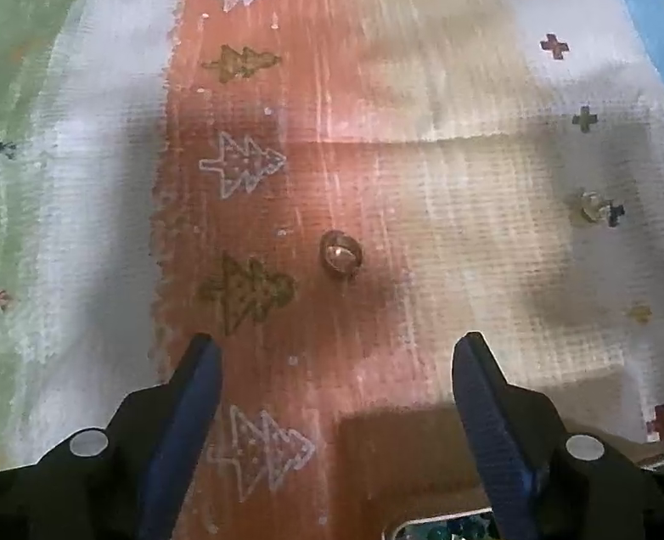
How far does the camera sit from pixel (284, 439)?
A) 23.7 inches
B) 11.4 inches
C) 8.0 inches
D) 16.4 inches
C)
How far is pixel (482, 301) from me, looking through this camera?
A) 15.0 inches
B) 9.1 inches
B)
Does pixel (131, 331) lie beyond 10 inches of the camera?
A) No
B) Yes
A)
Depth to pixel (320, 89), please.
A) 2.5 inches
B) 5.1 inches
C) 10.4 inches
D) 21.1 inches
C)
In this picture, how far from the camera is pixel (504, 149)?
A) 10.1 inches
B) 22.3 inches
A)
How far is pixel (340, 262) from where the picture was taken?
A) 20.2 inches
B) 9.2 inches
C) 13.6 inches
B)
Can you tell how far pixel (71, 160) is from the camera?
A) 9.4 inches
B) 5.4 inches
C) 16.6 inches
A)
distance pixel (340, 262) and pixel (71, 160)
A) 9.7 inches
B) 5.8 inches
B)
